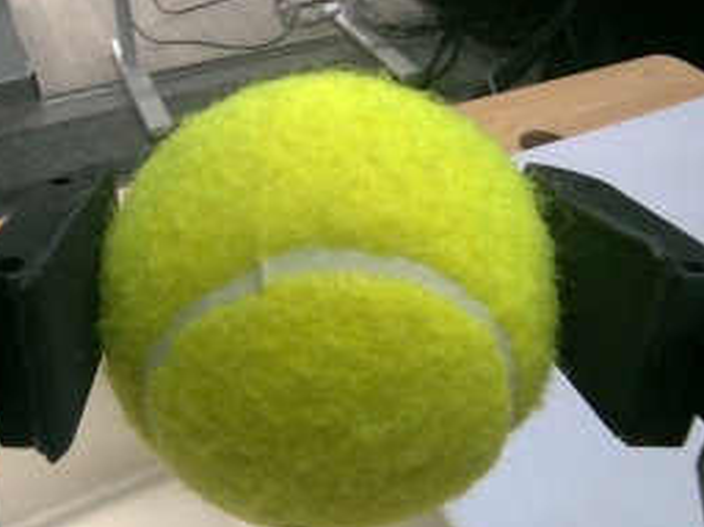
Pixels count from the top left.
Question: If I'm looking through this camera, how far away is the point at column 412, row 263, in centimetres? Reply in plain English.
Answer: About 7.5 cm.

Question: If I'm looking through this camera, how far away is the point at column 155, row 475, in centimetres? Reply in plain English.
Answer: About 28.0 cm.

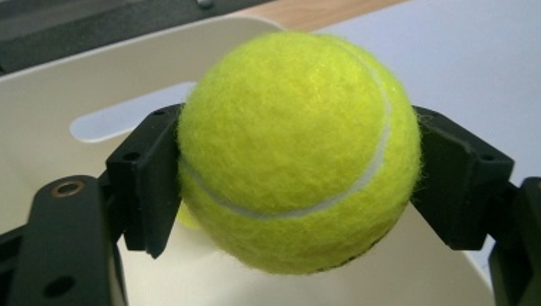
Question: If I'm looking through this camera, how far away is the point at column 410, row 88, in centimetres? Reply in plain English.
Answer: About 33.2 cm.

Question: If I'm looking through this camera, how far away is the point at column 66, row 54, in centimetres? Reply in plain English.
Answer: About 128.7 cm.

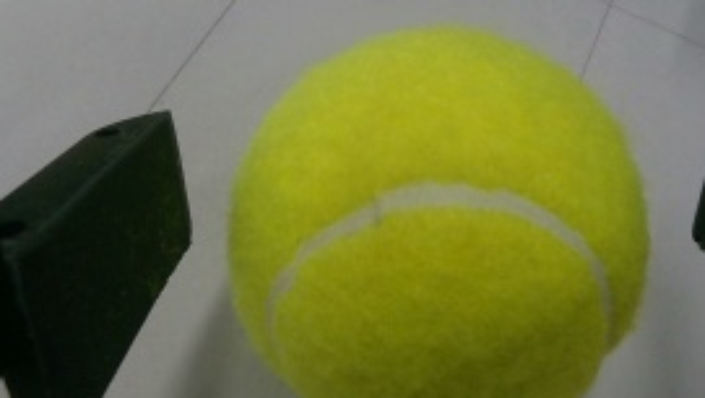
Question: If I'm looking through this camera, how far away is the point at column 539, row 118, in centimetres? Reply in plain English.
Answer: About 6.9 cm.

Question: If I'm looking through this camera, how far away is the point at column 547, row 256, in centimetres? Reply in plain English.
Answer: About 6.4 cm.

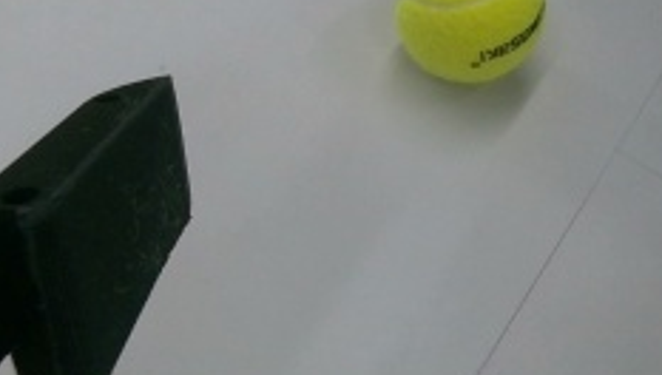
Question: If I'm looking through this camera, how far away is the point at column 359, row 248, in centimetres? Reply in plain English.
Answer: About 24.5 cm.

Question: If I'm looking through this camera, how far away is the point at column 606, row 78, in centimetres? Reply in plain English.
Answer: About 29.4 cm.

